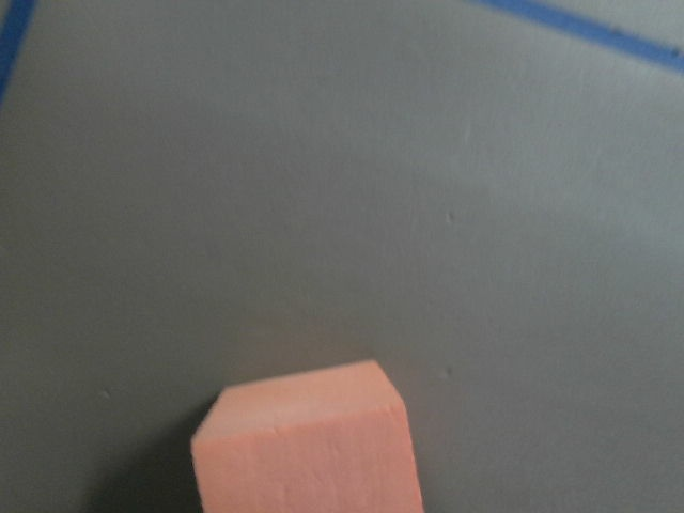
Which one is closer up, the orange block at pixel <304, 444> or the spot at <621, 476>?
orange block at pixel <304, 444>
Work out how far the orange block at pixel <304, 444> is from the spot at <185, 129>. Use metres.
0.130
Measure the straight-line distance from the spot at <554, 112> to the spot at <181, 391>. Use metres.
0.193
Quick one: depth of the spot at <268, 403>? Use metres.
0.170
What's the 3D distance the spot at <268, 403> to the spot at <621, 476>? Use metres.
0.157
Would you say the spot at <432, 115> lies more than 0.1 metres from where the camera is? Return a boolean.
True
